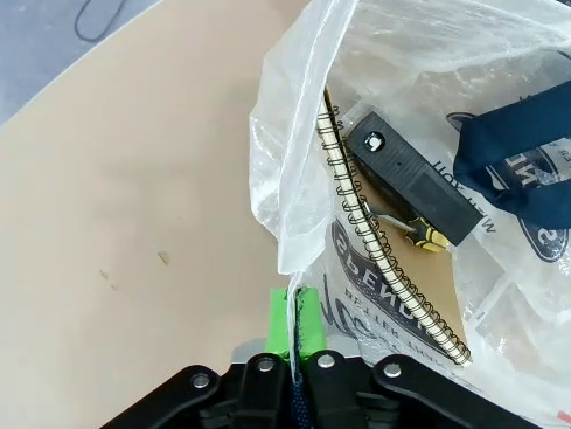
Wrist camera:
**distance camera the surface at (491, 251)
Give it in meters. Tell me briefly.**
The surface at (491, 251) sits 0.304 meters from the camera.

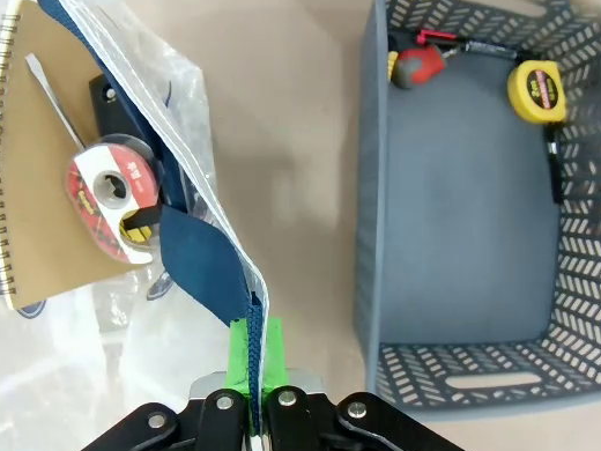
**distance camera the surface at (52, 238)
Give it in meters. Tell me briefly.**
The surface at (52, 238) sits 0.256 meters from the camera.

